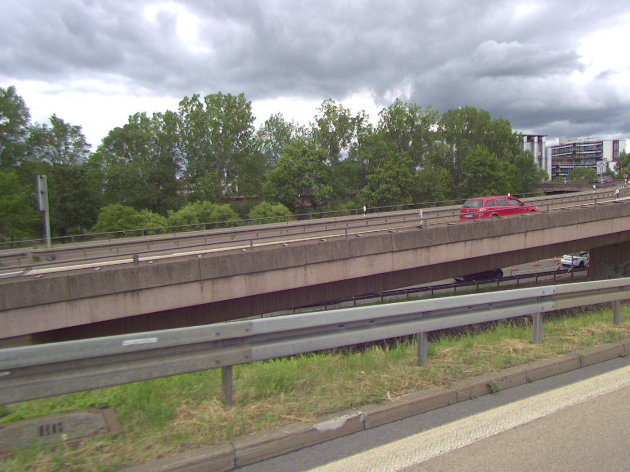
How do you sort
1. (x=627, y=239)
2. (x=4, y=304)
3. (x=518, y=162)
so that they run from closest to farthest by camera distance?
(x=4, y=304) → (x=627, y=239) → (x=518, y=162)

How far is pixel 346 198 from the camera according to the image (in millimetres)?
67738

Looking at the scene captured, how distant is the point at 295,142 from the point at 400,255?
51.4 m

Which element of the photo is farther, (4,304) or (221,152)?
(221,152)

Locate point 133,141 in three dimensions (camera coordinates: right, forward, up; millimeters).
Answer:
(-24563, 61886, 12404)

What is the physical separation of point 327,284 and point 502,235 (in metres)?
6.98

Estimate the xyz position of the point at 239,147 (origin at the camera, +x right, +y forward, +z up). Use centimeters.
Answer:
(-1094, 6540, 1241)

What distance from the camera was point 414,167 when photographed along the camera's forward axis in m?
77.1

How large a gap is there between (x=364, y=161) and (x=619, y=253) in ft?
161

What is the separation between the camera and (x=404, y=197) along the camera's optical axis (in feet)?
208

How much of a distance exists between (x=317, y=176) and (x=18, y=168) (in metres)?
37.7

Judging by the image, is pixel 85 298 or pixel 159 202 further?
pixel 159 202

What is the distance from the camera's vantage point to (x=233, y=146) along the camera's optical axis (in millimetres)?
66063

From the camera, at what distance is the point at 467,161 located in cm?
6715

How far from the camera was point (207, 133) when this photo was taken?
6530 cm

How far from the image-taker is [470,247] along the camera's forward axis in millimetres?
15594

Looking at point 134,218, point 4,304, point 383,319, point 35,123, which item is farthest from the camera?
point 35,123

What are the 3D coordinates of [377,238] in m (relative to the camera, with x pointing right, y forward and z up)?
(2.01, 14.02, -0.07)

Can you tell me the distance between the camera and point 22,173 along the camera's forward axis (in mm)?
61115

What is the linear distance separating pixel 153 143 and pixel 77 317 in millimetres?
55716

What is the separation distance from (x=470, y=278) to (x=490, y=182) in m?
39.1

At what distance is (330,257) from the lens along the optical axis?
1344 cm

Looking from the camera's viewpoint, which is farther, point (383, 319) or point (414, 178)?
point (414, 178)
